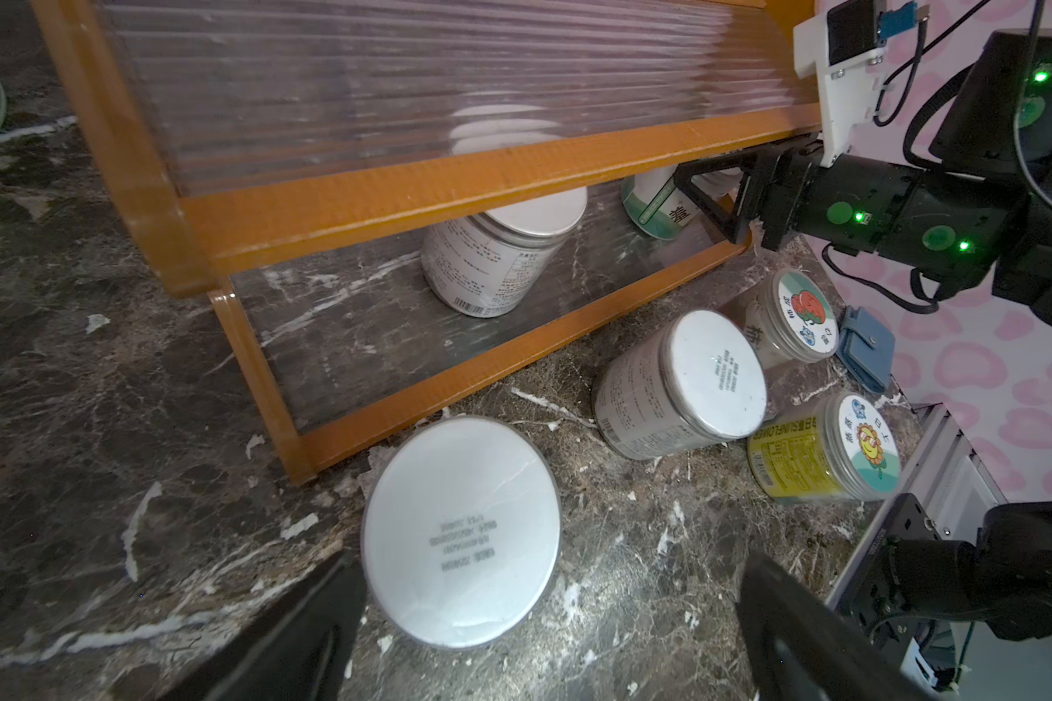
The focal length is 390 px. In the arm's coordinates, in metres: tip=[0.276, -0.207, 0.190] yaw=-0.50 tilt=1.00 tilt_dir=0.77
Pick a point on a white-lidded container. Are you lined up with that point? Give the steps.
White-lidded container: at (462, 519)
Going straight down, the gripper lands at: (471, 567)
Error right in the picture ≈ -0.006 m
Error up in the picture ≈ 0.016 m
Picture right, in the arm's axes = (cos(yaw), sin(yaw)) = (cos(-0.50), sin(-0.50)) = (0.878, -0.479)
Picture up, in the arm's axes = (-sin(yaw), cos(yaw)) = (0.479, 0.878)
Move = error right * picture right + error up * picture up = -0.006 * (0.878, -0.479) + 0.016 * (0.479, 0.878) = (0.002, 0.017) m
Target = tip + move = (0.276, -0.207) + (0.002, 0.017) = (0.278, -0.190) m
Distance to move = sqrt(0.002^2 + 0.017^2) = 0.017 m
Lined up (within 0.02 m)? 0.017 < 0.02, so yes
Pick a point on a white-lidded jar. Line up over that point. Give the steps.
White-lidded jar: at (680, 392)
Going straight down, the gripper lands at: (471, 567)
Error right in the picture ≈ 0.124 m
Error up in the picture ≈ 0.088 m
Picture right, in the arm's axes = (cos(yaw), sin(yaw)) = (cos(-0.50), sin(-0.50)) = (0.878, -0.479)
Picture up, in the arm's axes = (-sin(yaw), cos(yaw)) = (0.479, 0.878)
Move = error right * picture right + error up * picture up = 0.124 * (0.878, -0.479) + 0.088 * (0.479, 0.878) = (0.151, 0.018) m
Target = tip + move = (0.276, -0.207) + (0.151, 0.018) = (0.427, -0.189) m
Distance to move = sqrt(0.151^2 + 0.018^2) = 0.152 m
Lined up to begin with (within 0.02 m)? 0.152 >= 0.02, so no
